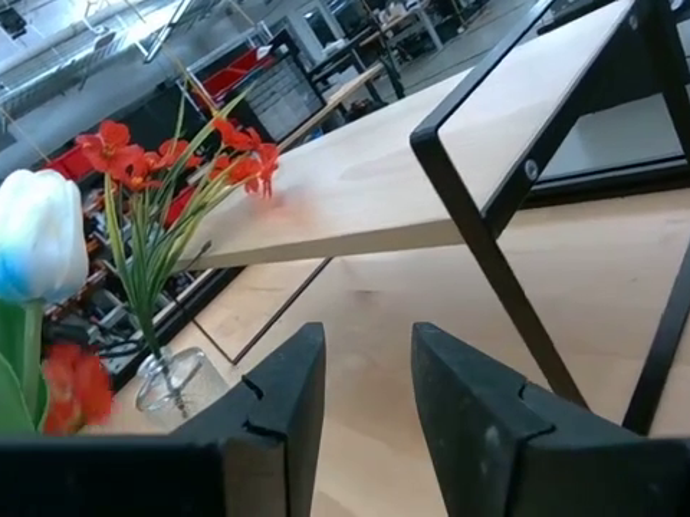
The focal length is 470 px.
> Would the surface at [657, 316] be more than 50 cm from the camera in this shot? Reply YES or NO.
NO
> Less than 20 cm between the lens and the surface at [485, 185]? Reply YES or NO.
YES
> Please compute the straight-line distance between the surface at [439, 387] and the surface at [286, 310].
approx. 48.6 cm
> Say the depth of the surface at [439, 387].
approx. 8.7 cm
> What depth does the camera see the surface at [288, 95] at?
approx. 270.2 cm
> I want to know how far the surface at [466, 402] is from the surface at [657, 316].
approx. 24.9 cm
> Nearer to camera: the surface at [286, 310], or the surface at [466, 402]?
the surface at [466, 402]
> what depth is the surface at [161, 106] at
approx. 436.8 cm
